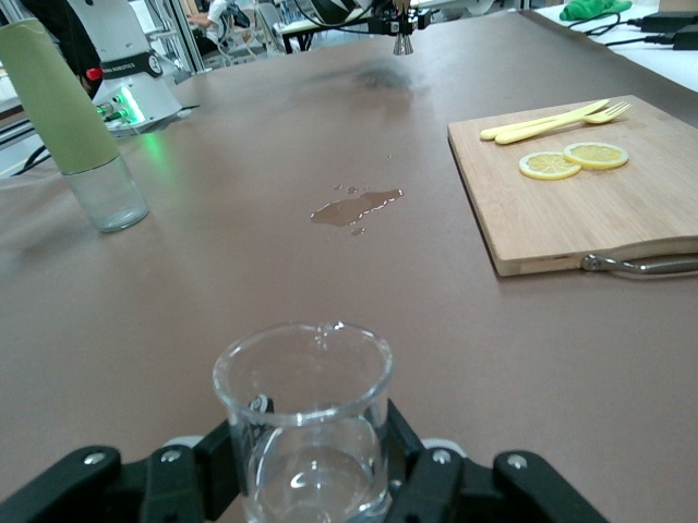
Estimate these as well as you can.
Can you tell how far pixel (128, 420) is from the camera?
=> ~28.2 centimeters
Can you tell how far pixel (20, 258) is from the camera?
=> ~52.5 centimeters
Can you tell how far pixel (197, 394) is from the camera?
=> ~28.8 centimeters
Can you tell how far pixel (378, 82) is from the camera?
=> ~92.6 centimeters
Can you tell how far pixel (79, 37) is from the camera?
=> ~89.6 centimeters
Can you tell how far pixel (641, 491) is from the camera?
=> ~19.0 centimeters
